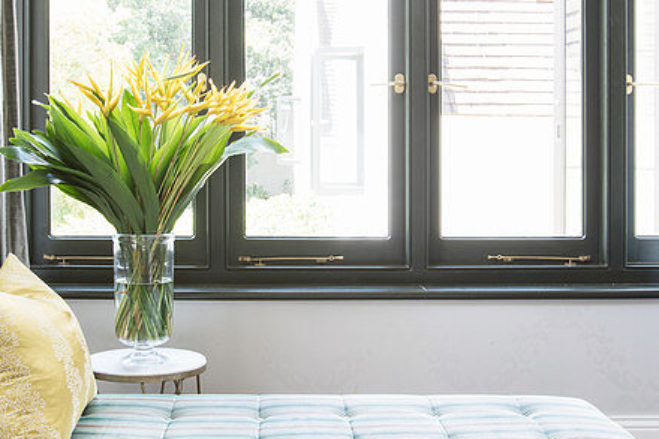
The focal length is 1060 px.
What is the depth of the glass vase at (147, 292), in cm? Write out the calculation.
Edges: (143, 234), (143, 363)
Real size ≈ 30.1 cm
Apparent size = 363 − 234 = 129 px
Depth = focal length × real size / apparent size = 1060 × 30.1 / 129 = 247.3 cm
